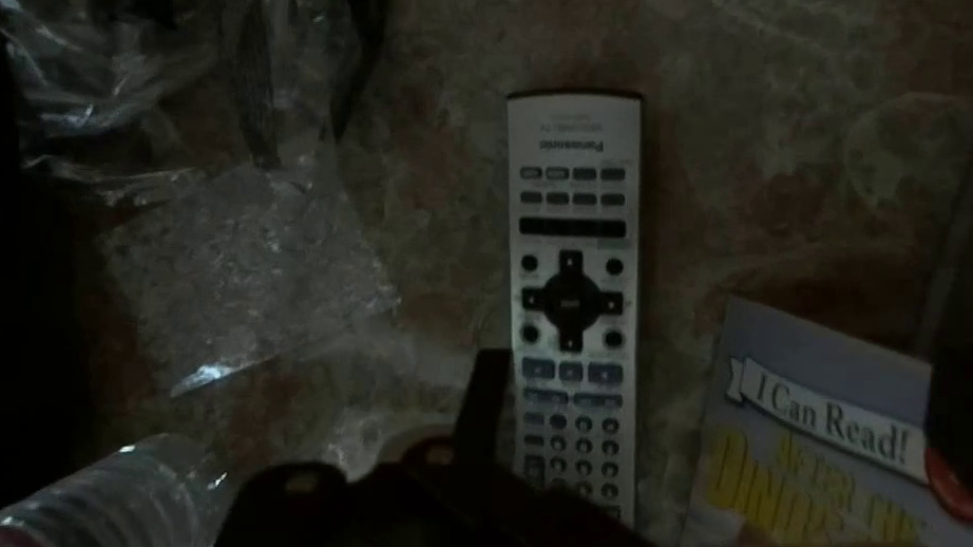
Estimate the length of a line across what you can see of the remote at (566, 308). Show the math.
Actual size ≈ 4.7 cm
Edges: (512, 308), (636, 308)
Size in the image = 636 - 512 = 124 px
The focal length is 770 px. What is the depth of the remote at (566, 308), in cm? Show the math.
Depth = focal length * actual size / size in the image = 770 * 4.7 / 124 = 29.2 cm
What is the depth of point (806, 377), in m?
0.25
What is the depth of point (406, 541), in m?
0.11
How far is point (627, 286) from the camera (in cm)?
27.8
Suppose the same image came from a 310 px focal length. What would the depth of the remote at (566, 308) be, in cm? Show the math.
Depth = focal length * actual size / size in the image = 310 * 4.7 / 124 = 11.8 cm
